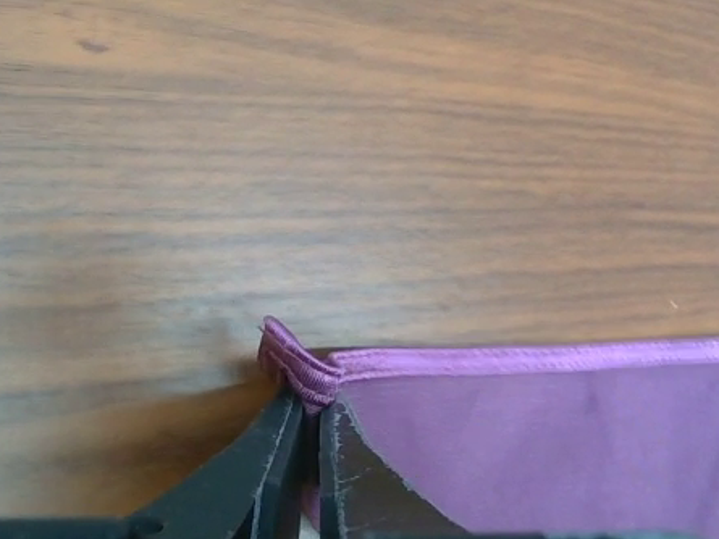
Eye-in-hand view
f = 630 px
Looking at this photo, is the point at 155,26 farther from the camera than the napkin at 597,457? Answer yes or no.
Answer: no
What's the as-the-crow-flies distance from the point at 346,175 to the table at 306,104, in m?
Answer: 0.022
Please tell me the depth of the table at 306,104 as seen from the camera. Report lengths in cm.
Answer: 17.1
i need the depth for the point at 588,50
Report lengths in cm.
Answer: 21.1
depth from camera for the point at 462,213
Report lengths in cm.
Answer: 18.7
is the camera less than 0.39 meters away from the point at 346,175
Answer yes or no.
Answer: yes
